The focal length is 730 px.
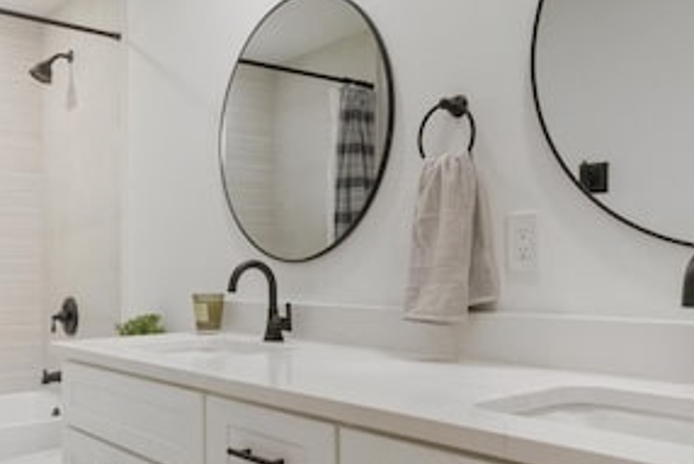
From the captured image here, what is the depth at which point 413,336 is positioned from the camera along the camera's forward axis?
1771 millimetres

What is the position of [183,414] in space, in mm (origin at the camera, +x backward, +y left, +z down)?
(-1515, 349, 383)

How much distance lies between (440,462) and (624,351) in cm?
55

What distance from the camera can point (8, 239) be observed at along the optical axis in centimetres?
370

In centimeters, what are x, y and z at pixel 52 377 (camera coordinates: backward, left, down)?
(-316, 132, 65)

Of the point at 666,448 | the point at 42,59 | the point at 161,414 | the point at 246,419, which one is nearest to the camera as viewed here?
the point at 666,448

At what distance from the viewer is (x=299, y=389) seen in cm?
122

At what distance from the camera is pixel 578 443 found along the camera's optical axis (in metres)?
0.86

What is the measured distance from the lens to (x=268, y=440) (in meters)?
1.28

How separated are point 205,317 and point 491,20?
1.29 metres

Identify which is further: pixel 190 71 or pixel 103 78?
pixel 103 78

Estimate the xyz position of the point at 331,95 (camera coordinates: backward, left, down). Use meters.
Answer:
(-2.07, 0.05, -0.39)

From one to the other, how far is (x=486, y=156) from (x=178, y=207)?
55.1 inches

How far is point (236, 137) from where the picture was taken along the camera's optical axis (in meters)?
2.39

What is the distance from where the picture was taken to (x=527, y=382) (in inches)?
52.6

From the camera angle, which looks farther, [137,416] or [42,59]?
[42,59]

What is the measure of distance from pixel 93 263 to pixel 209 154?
3.67ft

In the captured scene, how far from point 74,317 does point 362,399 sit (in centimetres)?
263

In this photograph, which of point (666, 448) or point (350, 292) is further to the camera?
point (350, 292)

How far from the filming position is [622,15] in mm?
1430

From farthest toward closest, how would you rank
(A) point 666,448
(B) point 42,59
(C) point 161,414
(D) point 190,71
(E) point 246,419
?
(B) point 42,59 > (D) point 190,71 > (C) point 161,414 > (E) point 246,419 > (A) point 666,448

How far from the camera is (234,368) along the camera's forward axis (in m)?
1.52

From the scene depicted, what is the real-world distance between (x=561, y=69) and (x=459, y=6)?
33 centimetres
